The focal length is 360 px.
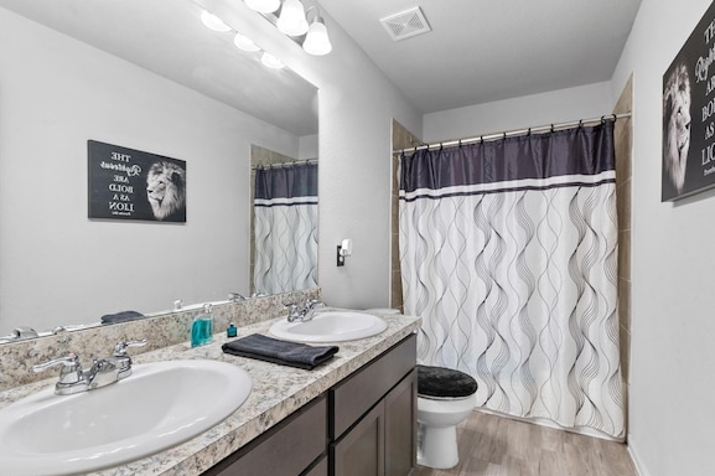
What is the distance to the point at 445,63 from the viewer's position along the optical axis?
2514mm

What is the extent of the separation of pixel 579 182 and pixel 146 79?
232cm

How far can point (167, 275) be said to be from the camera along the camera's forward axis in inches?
46.2

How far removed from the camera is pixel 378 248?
253 cm

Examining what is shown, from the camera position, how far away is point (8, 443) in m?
0.58

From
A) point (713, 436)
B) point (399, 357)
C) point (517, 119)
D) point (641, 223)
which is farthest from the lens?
point (517, 119)

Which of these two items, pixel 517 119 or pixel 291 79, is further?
pixel 517 119

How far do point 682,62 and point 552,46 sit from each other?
1217 millimetres

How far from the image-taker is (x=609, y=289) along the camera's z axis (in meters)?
2.15

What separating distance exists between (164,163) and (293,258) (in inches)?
30.7

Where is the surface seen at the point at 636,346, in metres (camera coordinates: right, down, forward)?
(1.44, 0.56, 1.91)

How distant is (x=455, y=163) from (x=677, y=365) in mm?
1650

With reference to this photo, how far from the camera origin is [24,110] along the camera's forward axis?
0.82 metres

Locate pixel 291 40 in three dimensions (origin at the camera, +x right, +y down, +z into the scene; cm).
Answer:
(-32, -95, 174)

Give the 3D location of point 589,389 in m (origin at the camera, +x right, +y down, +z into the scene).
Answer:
(1.39, 0.91, 2.20)

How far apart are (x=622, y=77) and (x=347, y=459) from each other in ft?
8.93

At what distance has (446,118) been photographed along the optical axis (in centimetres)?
336

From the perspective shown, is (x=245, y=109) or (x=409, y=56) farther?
(x=409, y=56)

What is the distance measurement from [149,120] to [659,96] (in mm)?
2012

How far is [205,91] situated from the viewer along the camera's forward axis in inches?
51.9

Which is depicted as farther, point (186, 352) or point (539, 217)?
point (539, 217)

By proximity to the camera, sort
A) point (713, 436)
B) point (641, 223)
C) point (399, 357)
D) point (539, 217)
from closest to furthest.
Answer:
point (713, 436) < point (399, 357) < point (641, 223) < point (539, 217)

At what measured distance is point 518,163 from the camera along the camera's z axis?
7.91 ft
